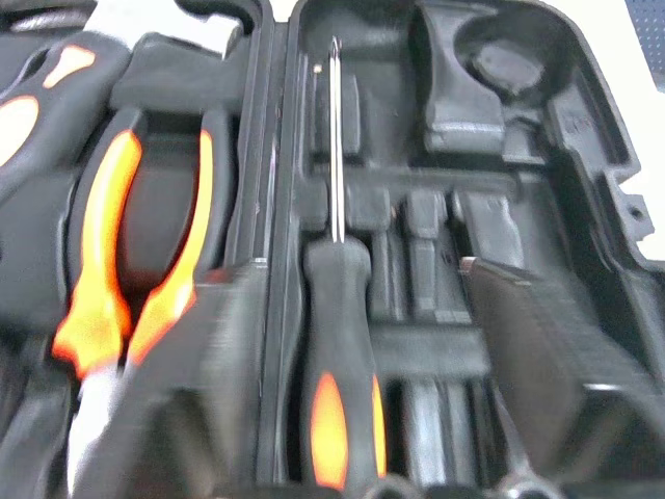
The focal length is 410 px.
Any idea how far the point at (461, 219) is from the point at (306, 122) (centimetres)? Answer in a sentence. distance from the point at (461, 219) to the point at (306, 122) is roughly 7.3 cm
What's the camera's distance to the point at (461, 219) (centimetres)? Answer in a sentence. Seen from the camera, the point at (461, 219) lies at a depth of 15.3 cm.
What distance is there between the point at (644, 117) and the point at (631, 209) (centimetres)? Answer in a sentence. The 3D distance between the point at (644, 117) and the point at (631, 209) comes to 8.8 cm.
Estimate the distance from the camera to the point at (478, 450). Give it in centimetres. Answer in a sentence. The camera sees the point at (478, 450) at a depth of 12.7 cm.
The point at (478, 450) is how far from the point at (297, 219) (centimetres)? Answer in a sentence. The point at (297, 219) and the point at (478, 450) are 9.6 cm apart.
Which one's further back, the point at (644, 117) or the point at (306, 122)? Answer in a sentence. As for the point at (644, 117) and the point at (306, 122), the farther away is the point at (644, 117).
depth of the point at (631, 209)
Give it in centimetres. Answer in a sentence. The z-distance from the camera to the point at (631, 209) is 15.5 cm.
